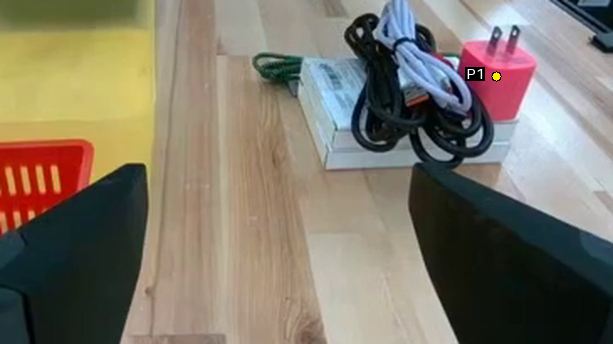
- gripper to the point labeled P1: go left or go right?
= right
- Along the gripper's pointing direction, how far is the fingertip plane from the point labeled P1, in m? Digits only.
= 0.197
